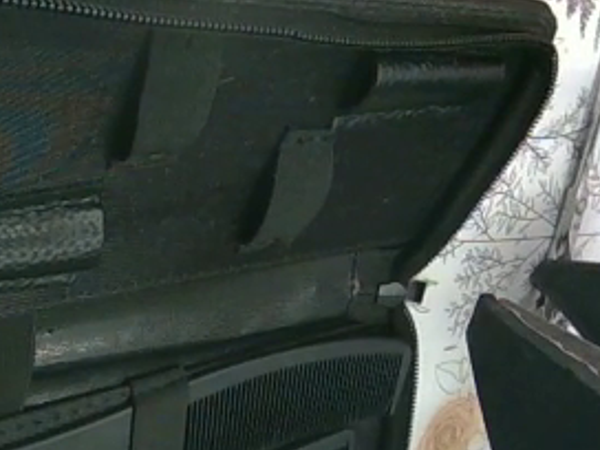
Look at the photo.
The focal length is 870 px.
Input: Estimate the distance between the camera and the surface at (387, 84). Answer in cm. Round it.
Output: 22 cm
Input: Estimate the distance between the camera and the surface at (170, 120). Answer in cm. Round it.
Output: 19 cm
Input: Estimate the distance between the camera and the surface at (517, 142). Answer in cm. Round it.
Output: 28 cm
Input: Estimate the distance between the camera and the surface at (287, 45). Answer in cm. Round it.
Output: 19 cm
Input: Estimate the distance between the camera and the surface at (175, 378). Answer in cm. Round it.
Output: 25 cm
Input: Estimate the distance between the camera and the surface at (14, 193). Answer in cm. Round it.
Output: 18 cm
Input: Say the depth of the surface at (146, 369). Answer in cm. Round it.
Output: 25 cm
